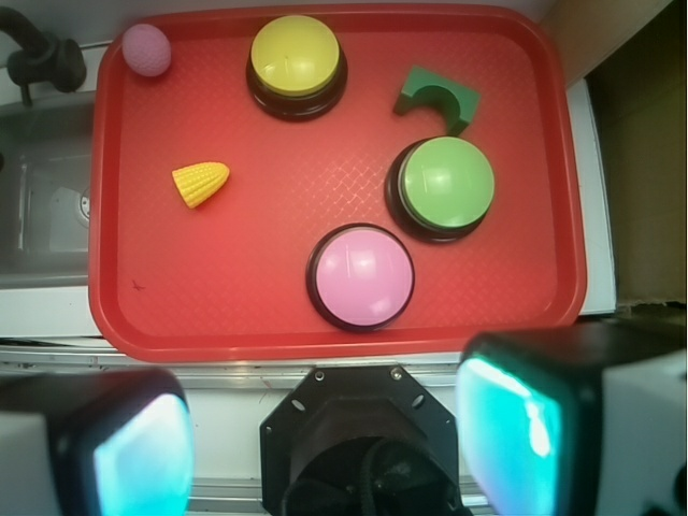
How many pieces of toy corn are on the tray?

There is one piece of toy corn on the tray.

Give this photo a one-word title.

Buttons

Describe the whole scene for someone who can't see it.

A red tray with rounded corners holds several colourful items, including big round push buttons, a toy corn piece, an arch-shaped block and a small textured ball. A sink with a dark faucet is on the left, and parts of the gripper appear along the bottom with a bluish glow on either side.

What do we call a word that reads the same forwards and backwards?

A palindrome

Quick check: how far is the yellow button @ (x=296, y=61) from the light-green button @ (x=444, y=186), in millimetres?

156

